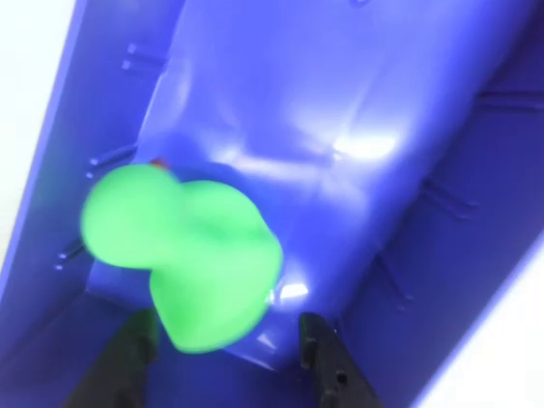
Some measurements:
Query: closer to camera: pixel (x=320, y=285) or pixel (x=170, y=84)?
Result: Pixel (x=170, y=84)
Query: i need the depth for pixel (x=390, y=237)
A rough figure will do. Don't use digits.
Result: One hundred forty-one millimetres
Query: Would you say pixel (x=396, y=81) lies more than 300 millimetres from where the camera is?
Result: No
